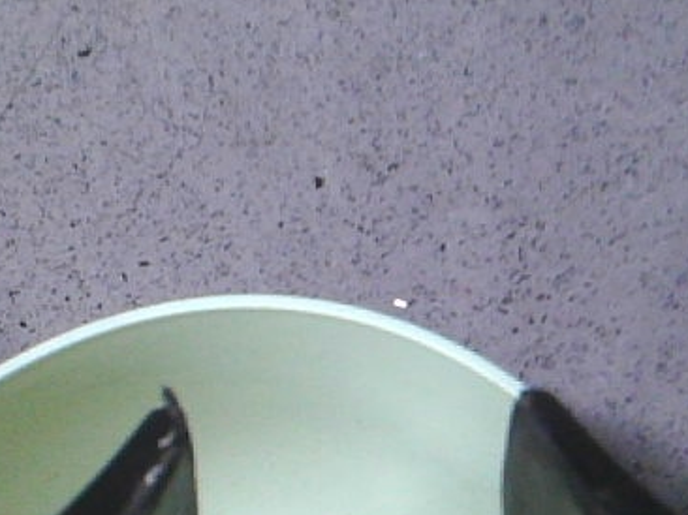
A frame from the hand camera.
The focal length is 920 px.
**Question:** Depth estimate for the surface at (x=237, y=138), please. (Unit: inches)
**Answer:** Roughly 14.0 in.

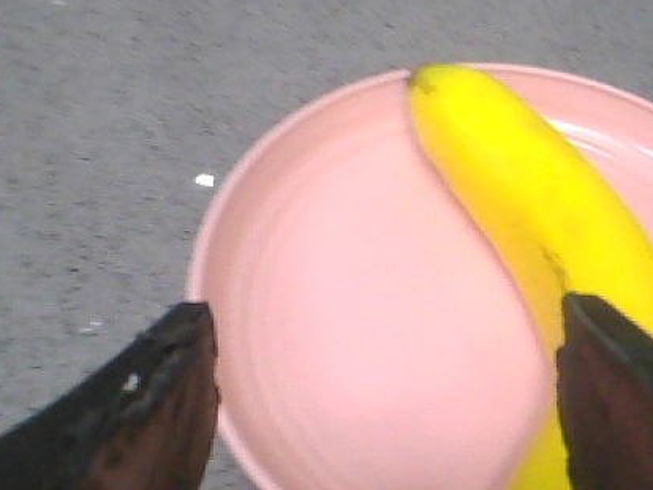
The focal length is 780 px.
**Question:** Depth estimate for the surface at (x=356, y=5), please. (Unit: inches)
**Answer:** Roughly 14.9 in.

